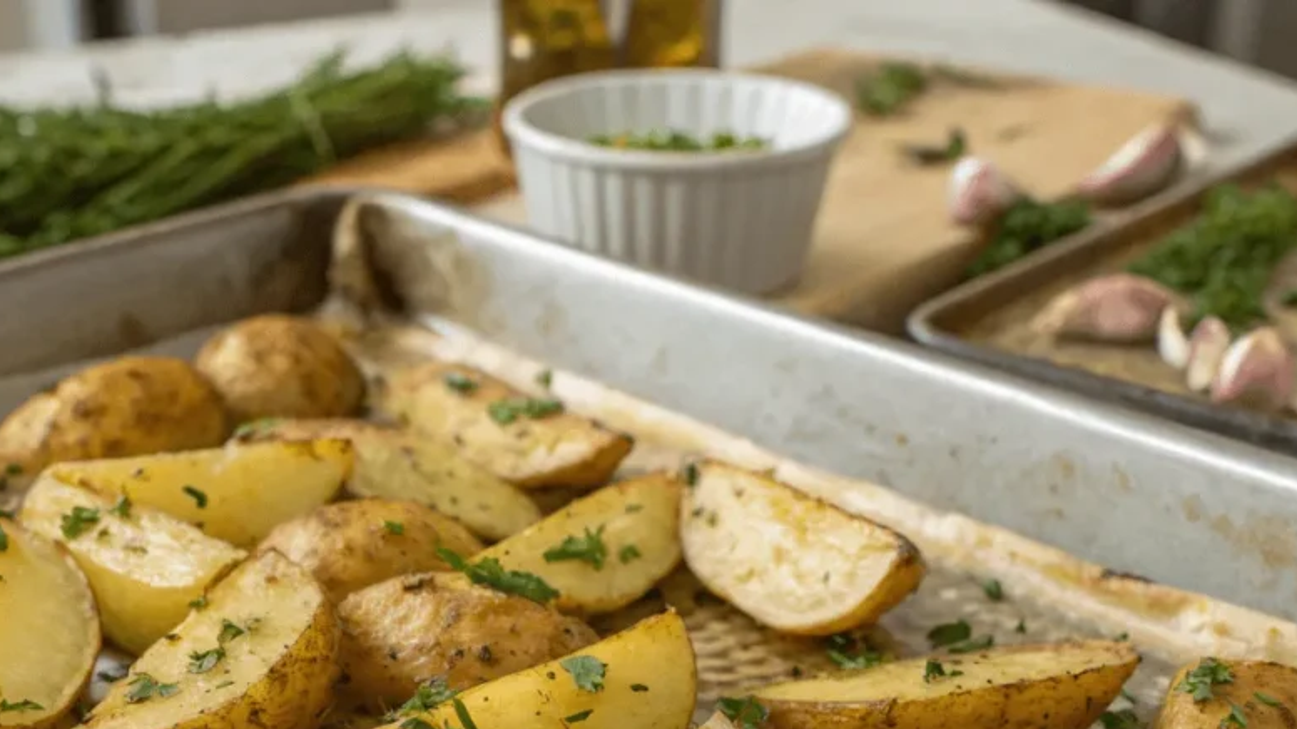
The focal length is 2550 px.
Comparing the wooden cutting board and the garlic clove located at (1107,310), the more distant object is the wooden cutting board.
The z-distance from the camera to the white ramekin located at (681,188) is sixty-nine centimetres.
